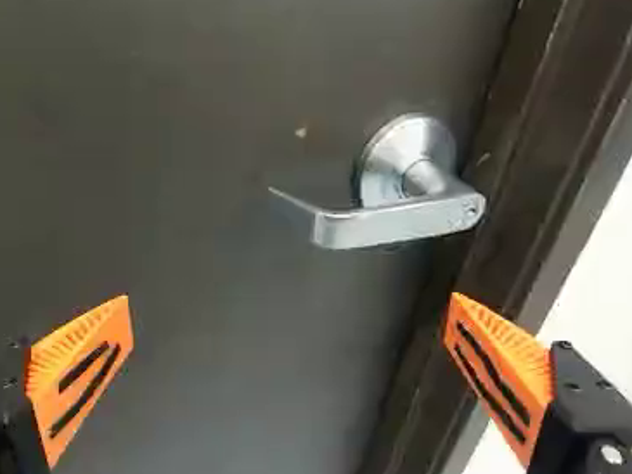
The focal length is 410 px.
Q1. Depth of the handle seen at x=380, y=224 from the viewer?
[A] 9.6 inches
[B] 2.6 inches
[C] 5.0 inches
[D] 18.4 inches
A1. A

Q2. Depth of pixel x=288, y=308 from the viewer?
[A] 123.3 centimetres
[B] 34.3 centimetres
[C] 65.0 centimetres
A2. B

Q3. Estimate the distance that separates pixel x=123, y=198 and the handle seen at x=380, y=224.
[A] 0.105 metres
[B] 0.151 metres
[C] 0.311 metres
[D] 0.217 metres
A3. B

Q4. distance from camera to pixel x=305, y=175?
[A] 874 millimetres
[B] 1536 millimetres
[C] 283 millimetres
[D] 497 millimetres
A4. C

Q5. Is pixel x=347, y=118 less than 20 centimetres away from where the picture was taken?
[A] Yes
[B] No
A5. B

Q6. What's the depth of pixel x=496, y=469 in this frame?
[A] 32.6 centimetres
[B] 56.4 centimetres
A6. B

